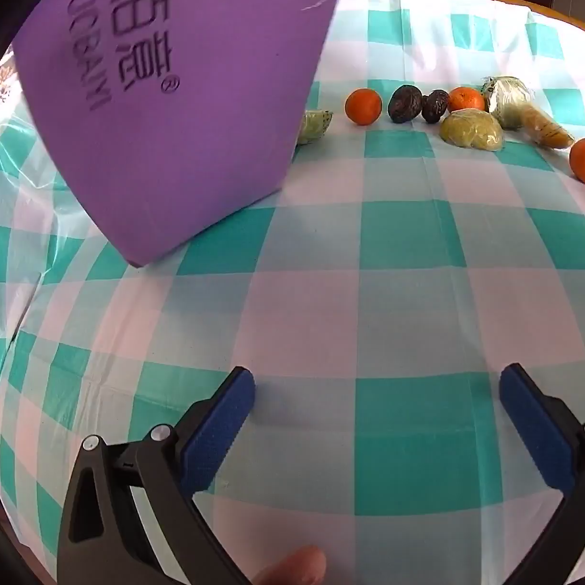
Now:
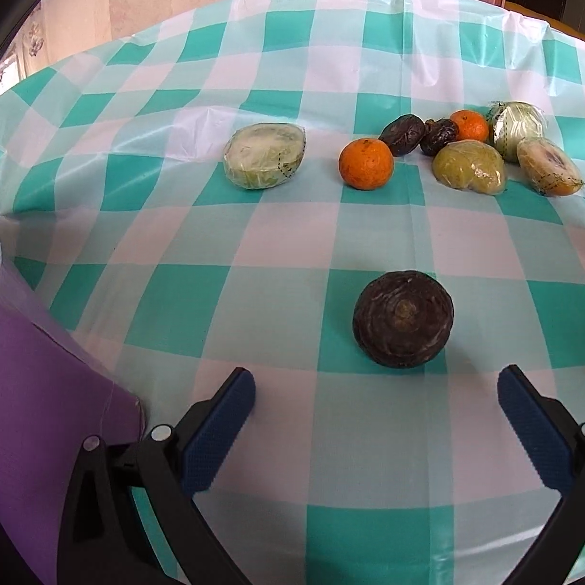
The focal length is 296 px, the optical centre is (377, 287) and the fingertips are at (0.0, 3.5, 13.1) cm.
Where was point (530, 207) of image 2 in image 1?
[526, 159]
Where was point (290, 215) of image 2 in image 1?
[321, 172]
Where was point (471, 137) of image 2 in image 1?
[470, 107]
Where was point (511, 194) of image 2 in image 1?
[508, 150]
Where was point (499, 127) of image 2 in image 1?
[492, 98]
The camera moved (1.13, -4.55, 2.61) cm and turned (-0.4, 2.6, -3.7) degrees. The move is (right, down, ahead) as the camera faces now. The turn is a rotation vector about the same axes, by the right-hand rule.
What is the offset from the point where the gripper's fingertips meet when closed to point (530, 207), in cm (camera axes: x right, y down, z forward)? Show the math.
Match in image 1: (526, 159)
Lens distortion: too large to triangulate
Estimated depth ≈ 20.5 cm
Right of the camera ≈ 12.0 cm
Down from the camera ≈ -6.3 cm
From the fingertips = (right, down, depth) - fingertips = (12.0, -6.3, 20.5) - (0.0, 3.5, 13.1) = (12.0, -9.8, 7.4) cm
If I closed now, would that point be between the fingertips? no
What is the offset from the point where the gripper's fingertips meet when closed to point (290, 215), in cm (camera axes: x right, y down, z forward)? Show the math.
Match in image 1: (321, 172)
Lens distortion: too large to triangulate
Estimated depth ≈ 17.8 cm
Right of the camera ≈ -5.5 cm
Down from the camera ≈ -4.6 cm
From the fingertips = (right, down, depth) - fingertips = (-5.5, -4.6, 17.8) - (0.0, 3.5, 13.1) = (-5.5, -8.1, 4.7) cm
If I closed now, would that point be between the fingertips? no
